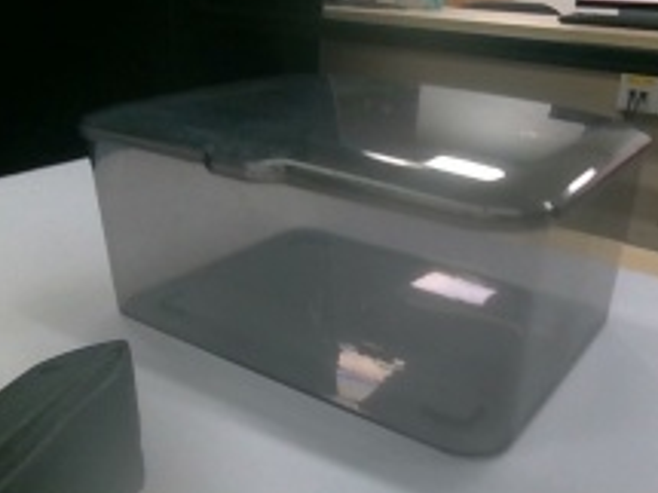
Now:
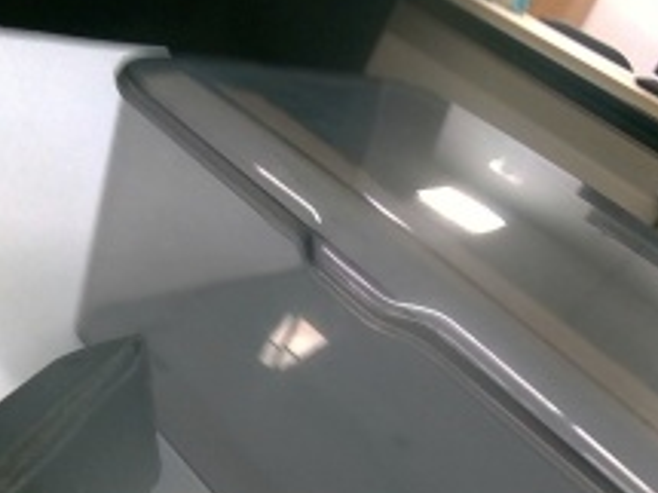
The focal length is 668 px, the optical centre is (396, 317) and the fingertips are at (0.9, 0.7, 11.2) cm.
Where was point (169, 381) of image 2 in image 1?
[193, 322]
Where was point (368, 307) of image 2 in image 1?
[255, 181]
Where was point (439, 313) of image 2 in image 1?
[284, 160]
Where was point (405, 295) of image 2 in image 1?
[267, 160]
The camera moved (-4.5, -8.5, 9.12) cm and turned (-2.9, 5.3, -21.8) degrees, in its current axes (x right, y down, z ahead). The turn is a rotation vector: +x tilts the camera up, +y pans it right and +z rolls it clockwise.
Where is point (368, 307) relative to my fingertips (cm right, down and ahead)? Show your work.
Match in image 1: (255, 181)
Lens distortion: small
Without the rotation = (255, 181) rotated by (2.9, -5.3, 21.8) degrees = (258, 87)
Parallax in y = 87 - 307 = -220 px
Pixels from centre = 87 - 317 = -230 px
Depth = (focal length * move down - pixels from centre * move ahead) / parallax = (668 * (-8.5) - (-230) * 9.12) / (-220) = (-5678 - (-2097.6)) / (-220) = -3580.4 / (-220) = 16.3 cm
Right of the camera = (x - centre x) * depth / focal length = (368 - 396) * 16.3 / 668 = -0.7 cm
Down from the camera = (y - centre y) * depth / focal length = (307 - 317) * 16.3 / 668 = -0.2 cm
Offset = (right, down, depth) - fingertips = (-0.7, -0.2, 16.3) - (0.9, 0.7, 11.2) = (-1.6, -0.9, 5.1) cm
Would closing now pinch that exact spot? no
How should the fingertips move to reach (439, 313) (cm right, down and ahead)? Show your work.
Match in image 1: (284, 160)
Lens distortion: small
Without the rotation = (284, 160) rotated by (2.9, -5.3, 21.8) degrees = (294, 79)
Parallax in y = 79 - 313 = -234 px
Pixels from centre = 79 - 317 = -238 px
Depth = (focal length * move down - pixels from centre * move ahead) / parallax = (668 * (-8.5) - (-238) * 9.12) / (-234) = (-5678 - (-2170.56)) / (-234) = -3507.44 / (-234) = 15.0 cm
Right of the camera = (x - centre x) * depth / focal length = (439 - 396) * 15.0 / 668 = 1.0 cm
Down from the camera = (y - centre y) * depth / focal length = (313 - 317) * 15.0 / 668 = -0.1 cm
Offset = (right, down, depth) - fingertips = (1.0, -0.1, 15.0) - (0.9, 0.7, 11.2) = (0.1, -0.8, 3.8) cm
Would closing now pinch that exact spot? no
